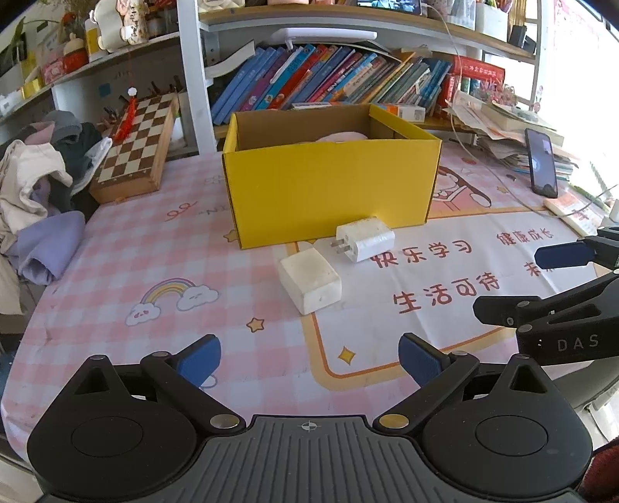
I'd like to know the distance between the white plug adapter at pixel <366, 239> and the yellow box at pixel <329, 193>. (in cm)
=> 6.2 cm
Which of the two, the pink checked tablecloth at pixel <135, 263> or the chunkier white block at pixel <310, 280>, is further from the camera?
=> the pink checked tablecloth
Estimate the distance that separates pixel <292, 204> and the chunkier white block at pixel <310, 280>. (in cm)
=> 9.4 cm
